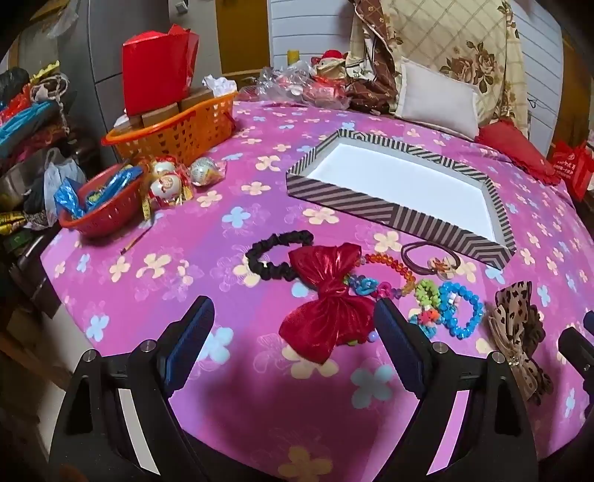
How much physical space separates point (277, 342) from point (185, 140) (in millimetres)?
403

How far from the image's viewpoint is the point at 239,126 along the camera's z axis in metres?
0.568

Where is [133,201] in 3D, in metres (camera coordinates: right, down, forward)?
(-0.244, -0.063, 0.283)

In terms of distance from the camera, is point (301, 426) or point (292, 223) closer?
point (301, 426)

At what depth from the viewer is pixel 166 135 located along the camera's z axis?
0.328m

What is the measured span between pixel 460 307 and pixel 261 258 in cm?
22.3

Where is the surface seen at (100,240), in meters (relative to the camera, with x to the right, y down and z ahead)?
(-0.317, -0.004, 0.277)

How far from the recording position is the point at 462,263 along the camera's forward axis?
0.226 meters

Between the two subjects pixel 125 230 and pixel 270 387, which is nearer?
pixel 270 387

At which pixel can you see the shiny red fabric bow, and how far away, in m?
(326, 300), 0.185 m

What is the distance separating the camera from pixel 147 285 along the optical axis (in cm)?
22.0

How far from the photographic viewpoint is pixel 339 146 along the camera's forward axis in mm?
440

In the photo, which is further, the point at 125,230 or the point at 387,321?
the point at 125,230

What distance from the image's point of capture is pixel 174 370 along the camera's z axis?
66 mm

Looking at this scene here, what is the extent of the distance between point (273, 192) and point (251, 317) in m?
0.197

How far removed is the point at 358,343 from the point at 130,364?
0.169 meters

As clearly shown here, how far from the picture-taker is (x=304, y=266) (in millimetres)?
204

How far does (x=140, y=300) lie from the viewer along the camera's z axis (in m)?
0.206
